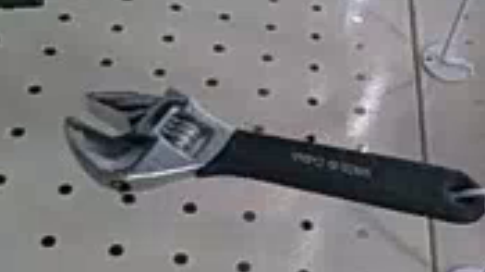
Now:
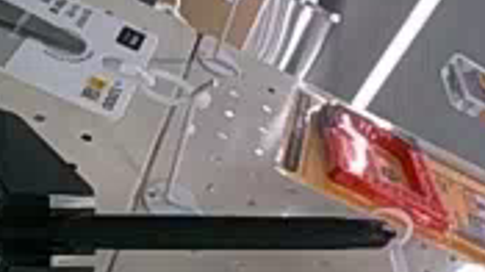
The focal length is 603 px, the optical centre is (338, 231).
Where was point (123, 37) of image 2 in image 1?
out of view
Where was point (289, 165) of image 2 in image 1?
out of view
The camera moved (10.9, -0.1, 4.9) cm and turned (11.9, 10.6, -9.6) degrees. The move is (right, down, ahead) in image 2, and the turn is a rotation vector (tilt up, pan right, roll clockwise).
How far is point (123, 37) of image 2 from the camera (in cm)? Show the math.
In image 1: out of view, so can't triangulate
Depth by eye ≈ 31.0 cm
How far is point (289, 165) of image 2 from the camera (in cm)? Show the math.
In image 1: out of view, so can't triangulate
Depth by eye ≈ 31.8 cm
